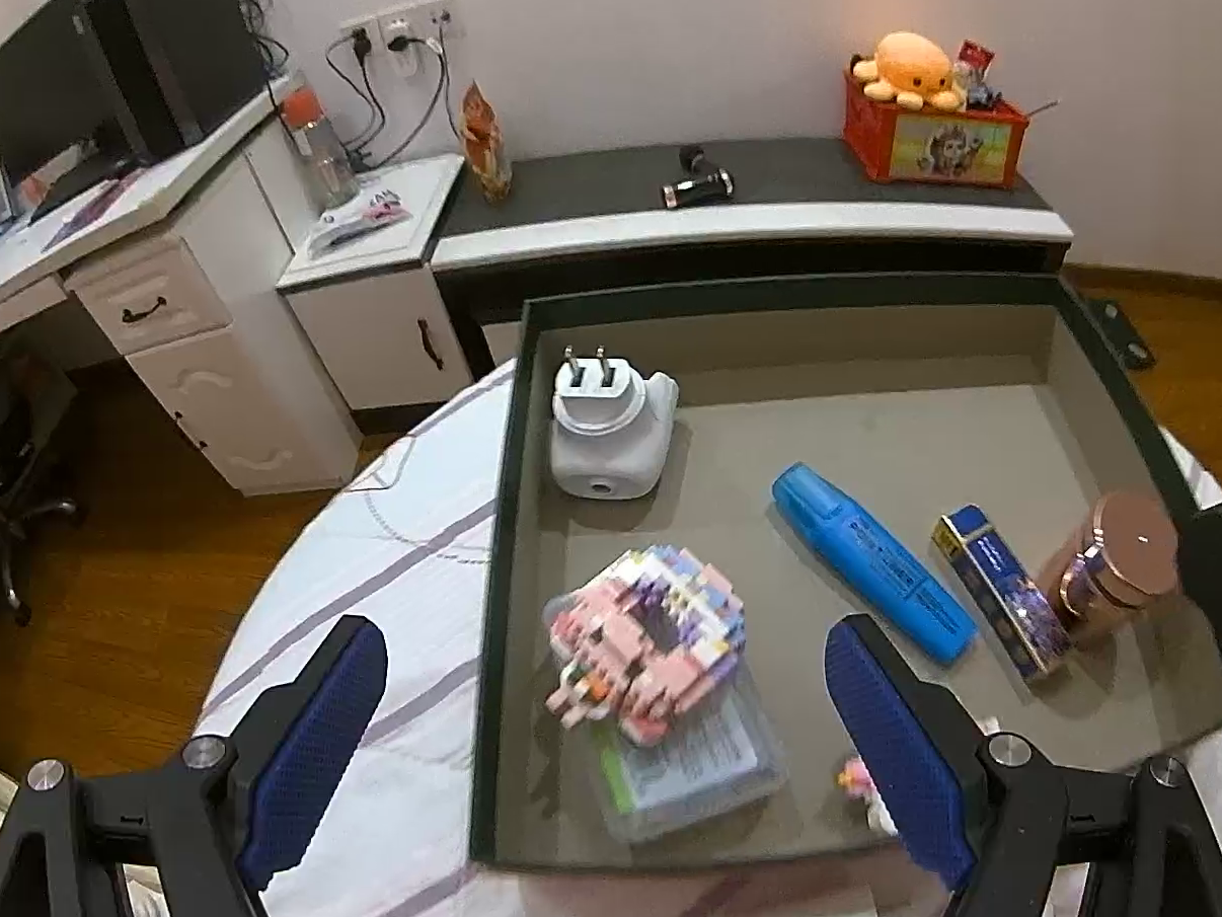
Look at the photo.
Question: To push the white plug adapter toward the copper-lidded jar, should I put my hand on the left or right side of the white plug adapter, as seen from the camera?
Answer: left

Question: Of left or right, which half of the picture lacks the copper-lidded jar?
Answer: left

Question: If you cut the photo in half but wanted to keep the blue box at pixel x=1001, y=596, which half would you throw away, left or right?
Answer: left

